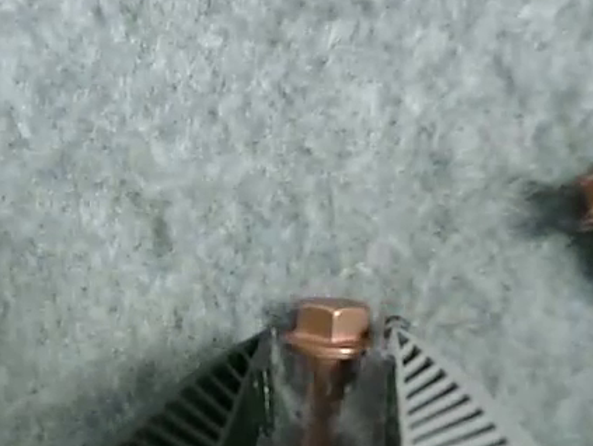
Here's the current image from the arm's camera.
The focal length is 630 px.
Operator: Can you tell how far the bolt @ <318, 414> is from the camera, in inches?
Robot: Roughly 4.9 in.
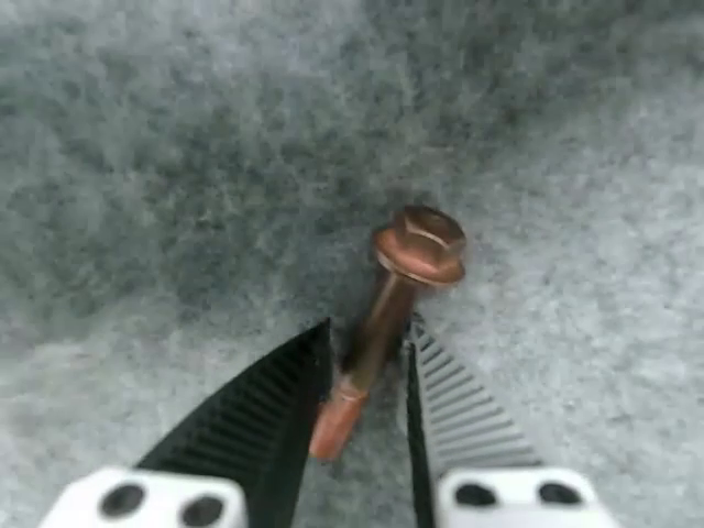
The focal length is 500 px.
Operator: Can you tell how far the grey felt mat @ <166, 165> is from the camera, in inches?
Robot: Roughly 4.4 in.
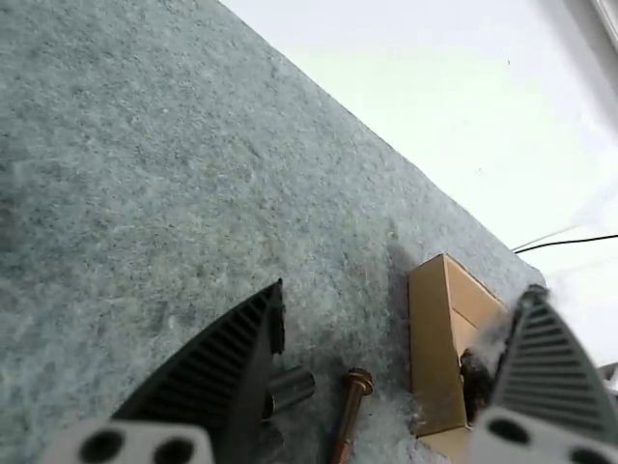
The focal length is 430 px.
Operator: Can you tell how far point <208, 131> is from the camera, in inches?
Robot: Roughly 11.5 in.
